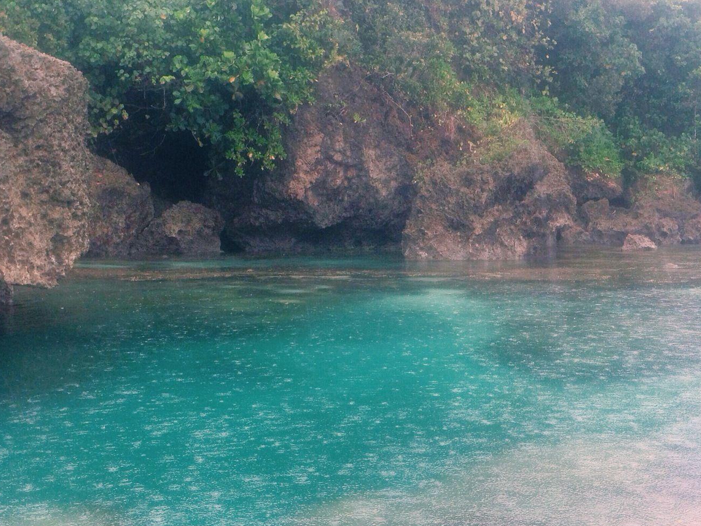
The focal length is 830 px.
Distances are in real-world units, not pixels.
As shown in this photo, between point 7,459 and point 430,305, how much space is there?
6.85m

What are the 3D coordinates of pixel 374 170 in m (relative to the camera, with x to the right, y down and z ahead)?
(0.61, -2.30, 20.41)

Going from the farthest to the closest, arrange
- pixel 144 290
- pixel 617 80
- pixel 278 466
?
1. pixel 617 80
2. pixel 144 290
3. pixel 278 466

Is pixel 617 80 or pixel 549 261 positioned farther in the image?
pixel 617 80

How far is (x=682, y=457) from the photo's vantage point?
5265mm

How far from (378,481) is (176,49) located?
46.8 ft

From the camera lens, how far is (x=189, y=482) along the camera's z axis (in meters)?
5.16

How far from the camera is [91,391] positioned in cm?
726

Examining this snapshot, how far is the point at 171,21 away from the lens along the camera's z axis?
17188 mm

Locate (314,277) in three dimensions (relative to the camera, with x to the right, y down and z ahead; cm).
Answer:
(-63, 26, 1491)

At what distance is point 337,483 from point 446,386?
7.94 ft

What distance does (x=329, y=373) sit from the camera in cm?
780

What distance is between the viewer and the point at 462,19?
22.9 meters

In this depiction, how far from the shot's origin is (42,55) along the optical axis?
990cm

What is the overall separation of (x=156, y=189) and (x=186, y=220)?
1.99m

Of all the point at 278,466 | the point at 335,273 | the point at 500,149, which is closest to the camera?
the point at 278,466

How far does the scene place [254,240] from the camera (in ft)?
69.0

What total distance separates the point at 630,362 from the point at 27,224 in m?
6.18

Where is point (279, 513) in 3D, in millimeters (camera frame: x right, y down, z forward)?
(-389, 1388, 4662)

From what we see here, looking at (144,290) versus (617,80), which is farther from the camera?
(617,80)

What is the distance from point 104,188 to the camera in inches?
746

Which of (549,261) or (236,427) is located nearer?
(236,427)

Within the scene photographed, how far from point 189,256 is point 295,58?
5.08 m
